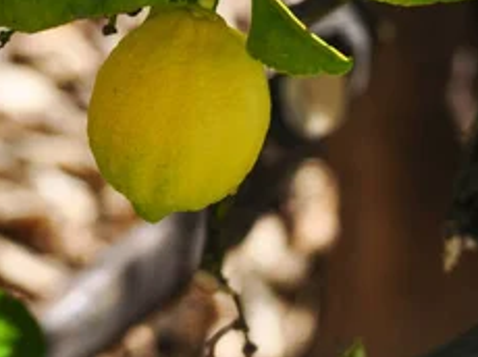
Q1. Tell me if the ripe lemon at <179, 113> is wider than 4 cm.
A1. Yes

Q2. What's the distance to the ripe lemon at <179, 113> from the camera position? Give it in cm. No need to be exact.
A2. 82 cm

